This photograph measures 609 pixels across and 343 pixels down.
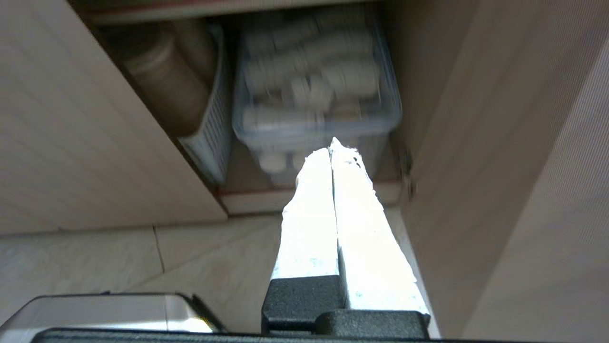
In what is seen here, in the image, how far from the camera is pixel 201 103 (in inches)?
24.31

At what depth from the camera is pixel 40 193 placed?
0.587 m

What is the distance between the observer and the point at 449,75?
15.51 inches

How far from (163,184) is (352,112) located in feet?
1.277

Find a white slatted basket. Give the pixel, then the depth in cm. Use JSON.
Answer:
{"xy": [210, 138], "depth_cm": 63.3}

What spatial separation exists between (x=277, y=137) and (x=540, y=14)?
1.297 ft

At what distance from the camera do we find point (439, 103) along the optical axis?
0.431m

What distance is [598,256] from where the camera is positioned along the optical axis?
0.734 feet

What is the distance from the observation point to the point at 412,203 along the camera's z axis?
617 mm

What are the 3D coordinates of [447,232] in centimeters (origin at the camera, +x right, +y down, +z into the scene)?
(22.3, 9.3, 47.2)

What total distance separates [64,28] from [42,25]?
0.75 inches

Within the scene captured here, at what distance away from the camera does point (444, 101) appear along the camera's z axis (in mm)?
417

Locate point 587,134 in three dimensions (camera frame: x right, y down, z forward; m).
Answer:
(0.203, -0.028, 0.214)

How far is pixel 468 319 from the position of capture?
45.0 cm

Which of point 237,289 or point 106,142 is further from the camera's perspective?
point 237,289

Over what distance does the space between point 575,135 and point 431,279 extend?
424 millimetres

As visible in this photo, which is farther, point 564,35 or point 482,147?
point 482,147
